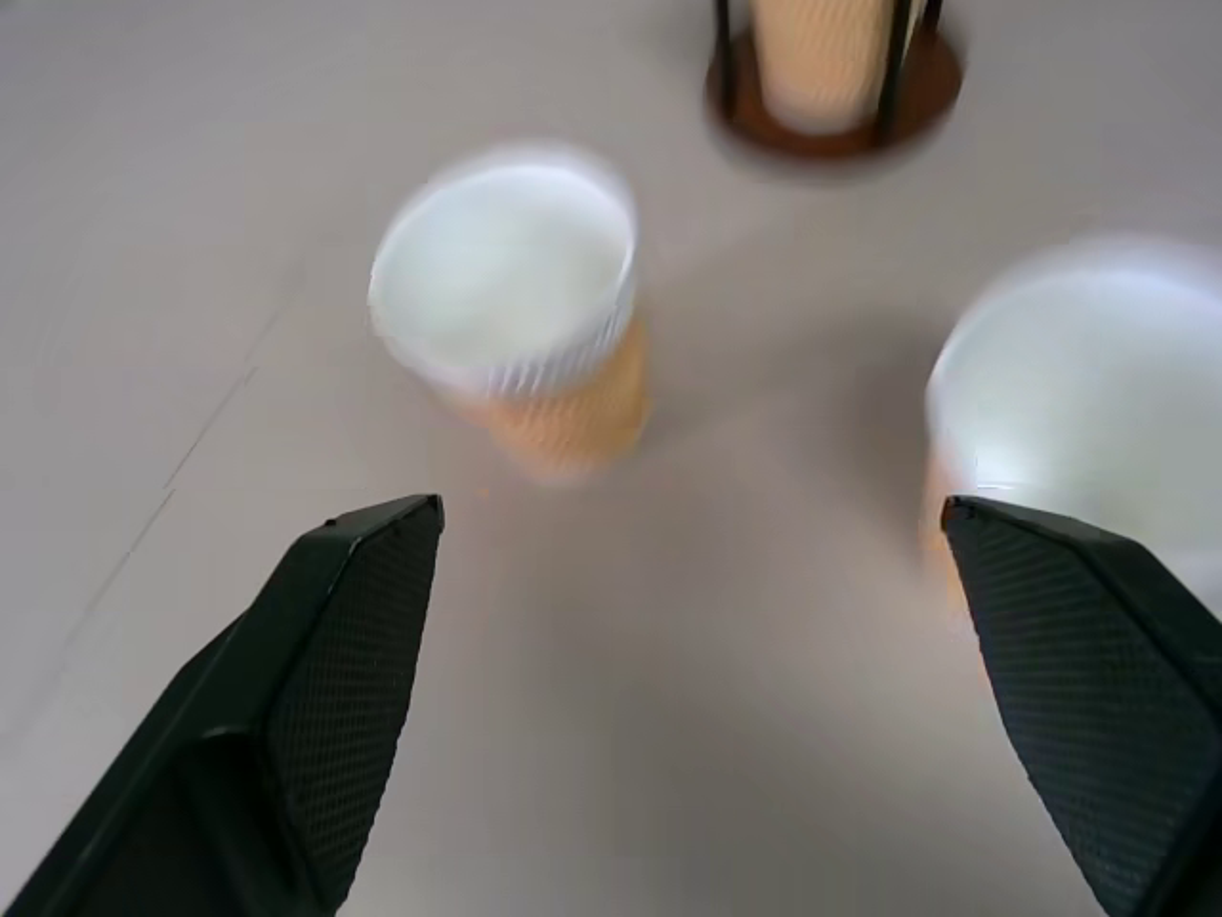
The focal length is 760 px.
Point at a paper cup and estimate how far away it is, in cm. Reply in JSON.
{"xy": [506, 262], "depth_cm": 23.0}
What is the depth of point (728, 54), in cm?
29.1
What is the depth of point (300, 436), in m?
0.29
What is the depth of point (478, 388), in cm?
18.9
